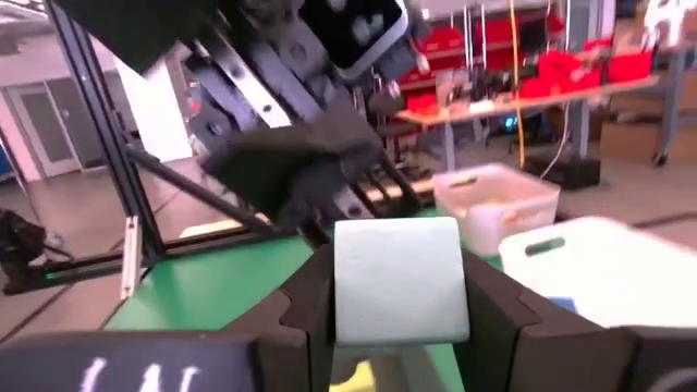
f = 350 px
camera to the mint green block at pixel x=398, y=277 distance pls about 8.3 cm
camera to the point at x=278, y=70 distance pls about 16.1 cm
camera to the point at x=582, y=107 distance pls about 265.6 cm
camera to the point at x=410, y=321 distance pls about 8.0 cm
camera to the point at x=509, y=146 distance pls about 387.0 cm
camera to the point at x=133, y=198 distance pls about 62.8 cm
